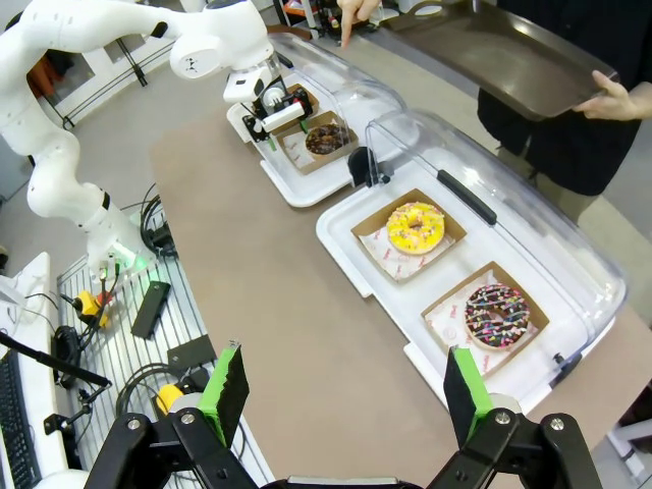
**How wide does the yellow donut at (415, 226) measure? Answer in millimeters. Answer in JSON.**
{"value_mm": 91}

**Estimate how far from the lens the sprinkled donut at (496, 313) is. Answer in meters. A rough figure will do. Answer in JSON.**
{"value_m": 0.47}

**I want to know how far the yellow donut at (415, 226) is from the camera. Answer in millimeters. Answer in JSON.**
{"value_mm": 588}

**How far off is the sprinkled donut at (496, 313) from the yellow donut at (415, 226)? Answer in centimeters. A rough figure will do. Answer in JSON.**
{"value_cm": 19}

